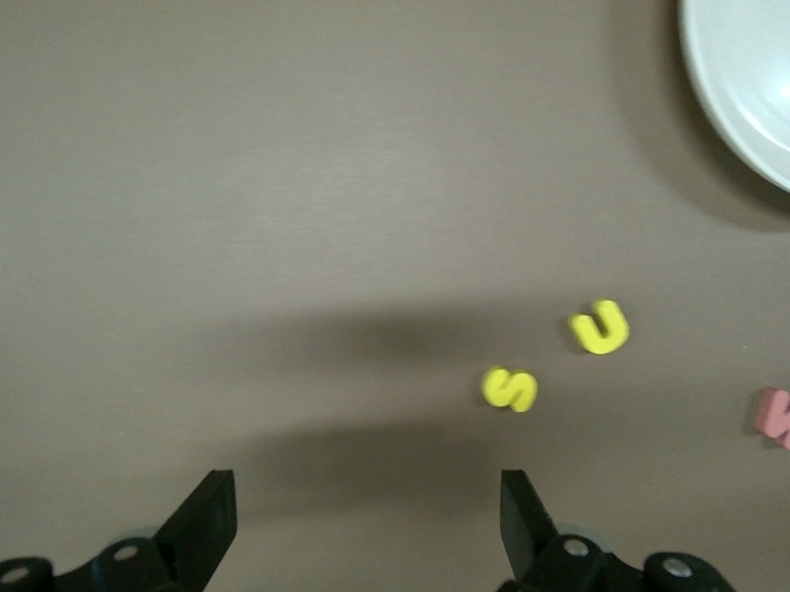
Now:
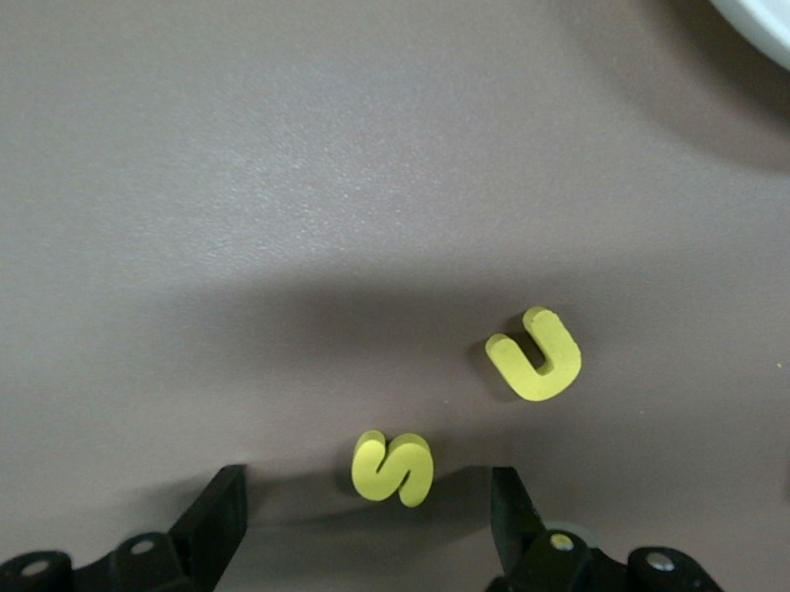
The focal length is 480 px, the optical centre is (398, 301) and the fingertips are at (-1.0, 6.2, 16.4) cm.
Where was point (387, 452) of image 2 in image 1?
[507, 377]
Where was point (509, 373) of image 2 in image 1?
[583, 336]
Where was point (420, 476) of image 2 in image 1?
[528, 394]
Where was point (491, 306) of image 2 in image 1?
[568, 299]
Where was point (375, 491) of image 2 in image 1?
[498, 400]
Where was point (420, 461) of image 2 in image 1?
[529, 385]
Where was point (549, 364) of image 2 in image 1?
[609, 332]
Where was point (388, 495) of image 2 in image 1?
[506, 403]
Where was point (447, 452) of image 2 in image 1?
[544, 381]
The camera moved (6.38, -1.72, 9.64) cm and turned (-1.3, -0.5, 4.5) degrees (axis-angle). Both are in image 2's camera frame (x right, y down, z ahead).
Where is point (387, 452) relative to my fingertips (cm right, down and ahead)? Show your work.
In image 1: (507, 377)
Lens distortion: small
Corrected for the turn = (507, 377) rotated by (1.3, 0.5, -4.5) degrees = (516, 357)
Disparity in x = 516 - 387 = 129 px
Pixels from centre = 516 - 398 = 118 px
Depth = (focal length · move right - pixels from centre · move ahead) / disparity = (480 · 6.38 - 118 · 9.64) / 129 = (3062.4 - 1137.52) / 129 = 1924.88 / 129 = 14.9 cm
Right of the camera = (x - centre x) · depth / focal length = (387 - 398) · 14.9 / 480 = -0.3 cm
Down from the camera = (y - centre y) · depth / focal length = (452 - 301) · 14.9 / 480 = 4.7 cm
Offset = (right, down, depth) - fingertips = (-0.3, 4.7, 14.9) - (-1.0, 6.2, 16.4) = (0.7, -1.5, -1.5) cm
Between the fingers? maybe
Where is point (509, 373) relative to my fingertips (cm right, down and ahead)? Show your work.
In image 1: (583, 336)
Lens distortion: small
Corrected for the turn = (583, 336) rotated by (1.3, 0.5, -4.5) degrees = (589, 310)
Disparity in x = 589 - 509 = 80 px
Pixels from centre = 589 - 398 = 191 px
Depth = (focal length · move right - pixels from centre · move ahead) / disparity = (480 · 6.38 - 191 · 9.64) / 80 = (3062.4 - 1841.24) / 80 = 1221.16 / 80 = 15.3 cm
Right of the camera = (x - centre x) · depth / focal length = (509 - 398) · 15.3 / 480 = 3.5 cm
Down from the camera = (y - centre y) · depth / focal length = (373 - 301) · 15.3 / 480 = 2.3 cm
Offset = (right, down, depth) - fingertips = (3.5, 2.3, 15.3) - (-1.0, 6.2, 16.4) = (4.5, -3.9, -1.1) cm
Between the fingers? no
